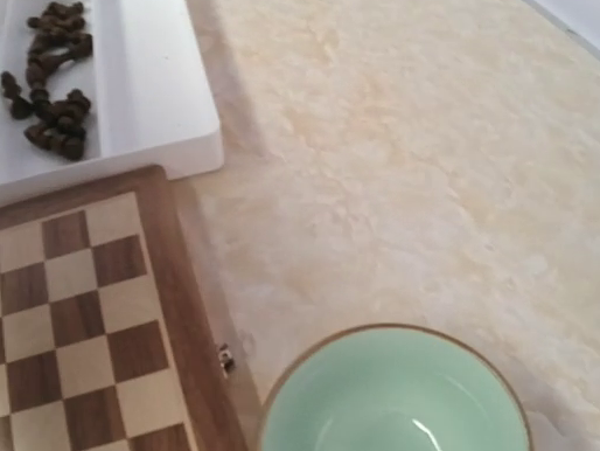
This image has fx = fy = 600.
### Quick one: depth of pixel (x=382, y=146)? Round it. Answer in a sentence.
The range from the camera to pixel (x=382, y=146) is 17 in.

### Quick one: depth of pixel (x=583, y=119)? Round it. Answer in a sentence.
The range from the camera to pixel (x=583, y=119) is 18 in.

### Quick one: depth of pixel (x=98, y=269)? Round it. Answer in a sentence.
The range from the camera to pixel (x=98, y=269) is 13 in.

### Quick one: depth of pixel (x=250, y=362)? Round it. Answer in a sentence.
The range from the camera to pixel (x=250, y=362) is 13 in.

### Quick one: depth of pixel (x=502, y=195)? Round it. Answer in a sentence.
The range from the camera to pixel (x=502, y=195) is 16 in.

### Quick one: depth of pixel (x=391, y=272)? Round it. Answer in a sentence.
The range from the camera to pixel (x=391, y=272) is 14 in.

